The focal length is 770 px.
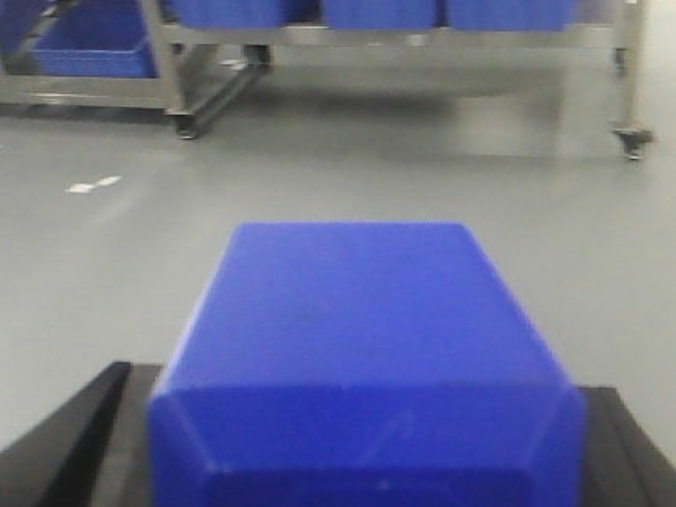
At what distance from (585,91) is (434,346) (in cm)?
271.0

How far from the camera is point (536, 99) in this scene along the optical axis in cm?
260.8

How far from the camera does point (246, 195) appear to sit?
227.9cm

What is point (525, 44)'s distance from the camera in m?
2.09

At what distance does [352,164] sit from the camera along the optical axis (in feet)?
7.78

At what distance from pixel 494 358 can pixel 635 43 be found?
86.30 inches

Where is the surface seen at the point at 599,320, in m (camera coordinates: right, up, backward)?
(0.559, -0.144, -1.660)

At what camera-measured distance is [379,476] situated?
7.6cm

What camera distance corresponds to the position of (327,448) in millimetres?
77

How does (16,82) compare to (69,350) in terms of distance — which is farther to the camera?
(16,82)

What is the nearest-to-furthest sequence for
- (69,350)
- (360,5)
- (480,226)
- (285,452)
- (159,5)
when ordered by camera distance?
1. (285,452)
2. (69,350)
3. (480,226)
4. (360,5)
5. (159,5)

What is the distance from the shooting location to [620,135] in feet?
7.14

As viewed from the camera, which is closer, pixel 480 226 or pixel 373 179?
pixel 480 226

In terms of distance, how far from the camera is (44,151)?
2.65 m

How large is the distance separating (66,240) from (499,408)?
221.7cm

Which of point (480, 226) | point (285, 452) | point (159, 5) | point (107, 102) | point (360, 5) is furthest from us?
point (107, 102)

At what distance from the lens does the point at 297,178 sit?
2.33 meters

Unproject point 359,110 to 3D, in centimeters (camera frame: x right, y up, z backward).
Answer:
(7.3, 49.4, -268.4)

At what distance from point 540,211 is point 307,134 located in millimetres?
871

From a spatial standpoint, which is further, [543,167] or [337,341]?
[543,167]

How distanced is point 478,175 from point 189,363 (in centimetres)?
220.3

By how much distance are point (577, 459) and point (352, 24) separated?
2227mm

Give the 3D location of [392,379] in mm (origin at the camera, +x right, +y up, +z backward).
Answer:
(6, -14, -84)
